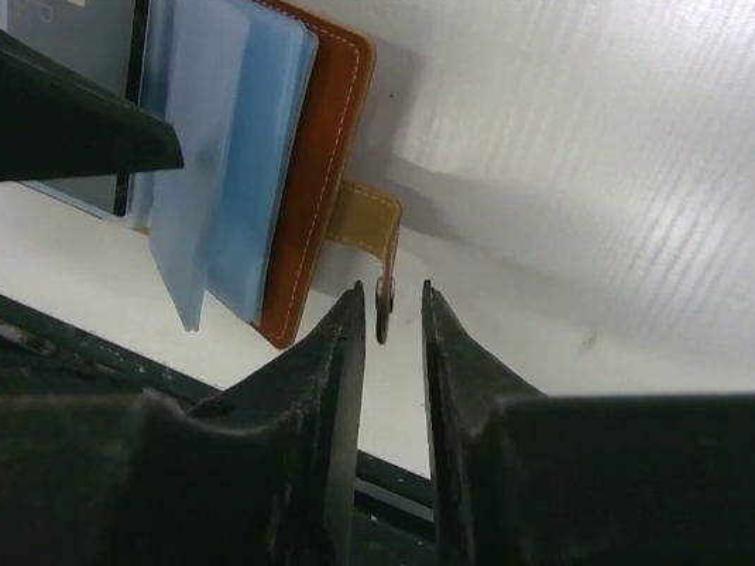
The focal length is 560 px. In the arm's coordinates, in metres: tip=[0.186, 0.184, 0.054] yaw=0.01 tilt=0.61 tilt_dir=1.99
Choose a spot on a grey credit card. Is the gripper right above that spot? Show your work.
Grey credit card: at (78, 7)
Where the gripper would land: (431, 249)
Offset right in the picture ≈ -0.114 m
Offset up in the picture ≈ 0.079 m
Picture right, in the arm's axes = (cos(yaw), sin(yaw)) = (cos(0.01), sin(0.01)) = (1.000, 0.010)
Picture up, in the arm's axes = (-sin(yaw), cos(yaw)) = (-0.010, 1.000)
Move = offset right × picture right + offset up × picture up = -0.114 × (1.000, 0.010) + 0.079 × (-0.010, 1.000) = (-0.115, 0.078) m
Target = tip + move = (0.186, 0.184) + (-0.115, 0.078) = (0.071, 0.262) m
Length of the move = √((-0.115)² + 0.078²) = 0.139 m
Lined up (within 0.02 m)? 0.139 ≥ 0.02, so no
